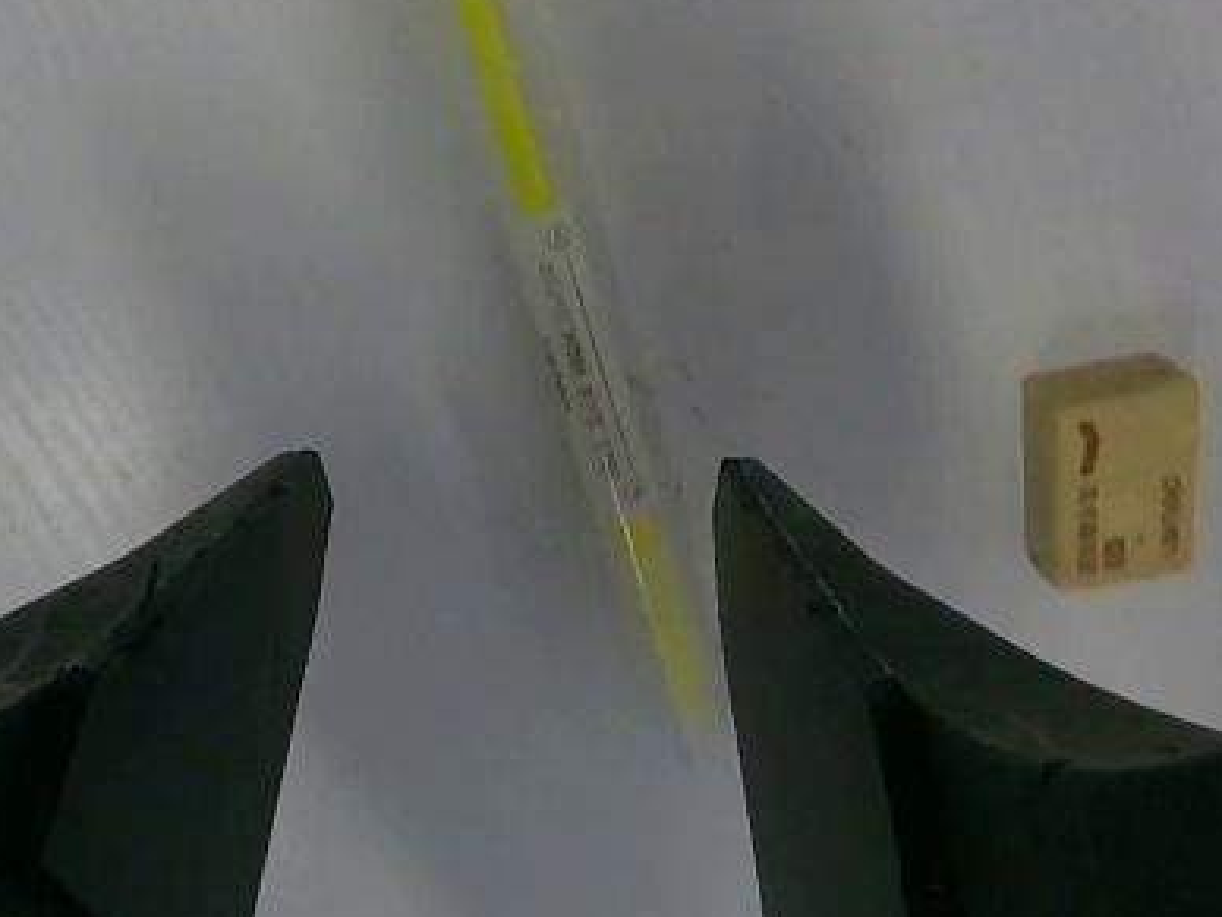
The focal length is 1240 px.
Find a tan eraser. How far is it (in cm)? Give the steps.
Position in the image: (1110, 474)
Endpoints: (1113, 360), (1113, 584)
Span in pixels = 584 - 360 = 224 px
Physical span ≈ 3.5 cm
Distance from the camera = focal length × physical span / span in pixels = 1240 × 3.5 / 224 = 19.4 cm
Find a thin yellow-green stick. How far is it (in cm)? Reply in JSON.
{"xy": [552, 285], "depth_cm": 17.5}
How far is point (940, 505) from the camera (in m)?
0.194
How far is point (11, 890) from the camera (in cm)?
6.8
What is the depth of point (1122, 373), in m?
0.183
